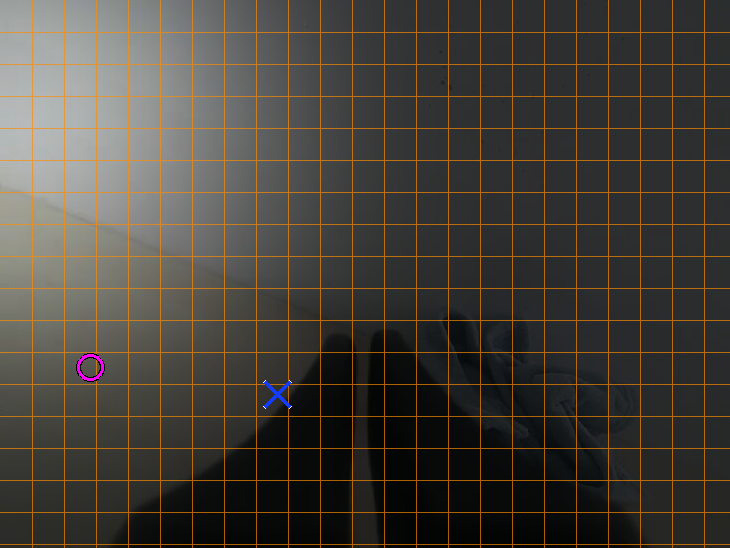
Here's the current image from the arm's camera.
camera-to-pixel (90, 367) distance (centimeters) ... 44.8
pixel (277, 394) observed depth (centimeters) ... 51.6
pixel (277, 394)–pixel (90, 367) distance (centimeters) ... 15.8
